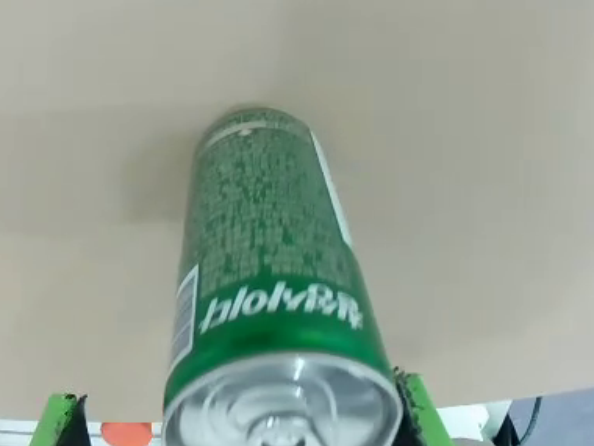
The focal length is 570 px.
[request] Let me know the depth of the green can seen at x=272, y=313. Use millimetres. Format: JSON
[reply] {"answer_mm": 110}
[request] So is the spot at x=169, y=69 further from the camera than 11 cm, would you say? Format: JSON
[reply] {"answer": true}
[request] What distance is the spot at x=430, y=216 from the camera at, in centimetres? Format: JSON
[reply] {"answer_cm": 25.2}
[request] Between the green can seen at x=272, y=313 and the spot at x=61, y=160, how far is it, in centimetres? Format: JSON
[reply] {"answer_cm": 14.7}
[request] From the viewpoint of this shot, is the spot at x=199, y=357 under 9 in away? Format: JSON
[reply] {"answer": true}
